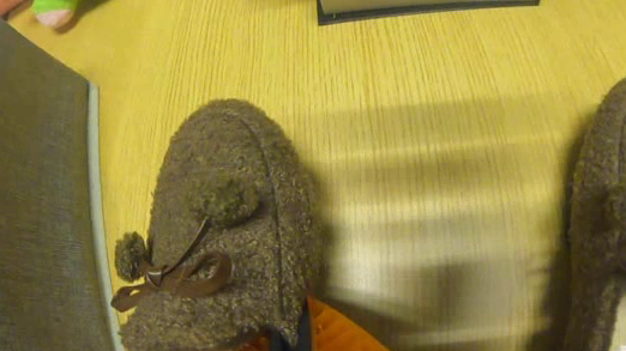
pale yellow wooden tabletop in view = Y
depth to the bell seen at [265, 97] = not in the image
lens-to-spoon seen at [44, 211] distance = not in view
